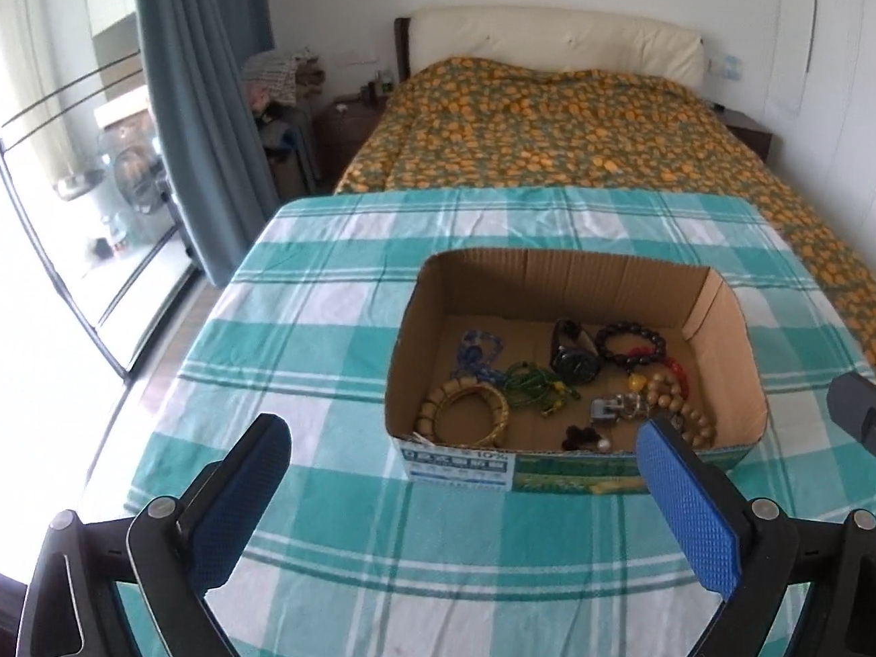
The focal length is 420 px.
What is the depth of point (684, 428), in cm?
32.3
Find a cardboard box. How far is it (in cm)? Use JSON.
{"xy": [511, 294], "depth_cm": 42.4}
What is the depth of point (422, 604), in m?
0.24
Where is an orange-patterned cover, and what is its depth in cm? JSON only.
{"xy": [466, 121], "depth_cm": 171.4}
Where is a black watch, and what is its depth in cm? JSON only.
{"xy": [574, 361], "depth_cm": 37.0}
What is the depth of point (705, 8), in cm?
166.9
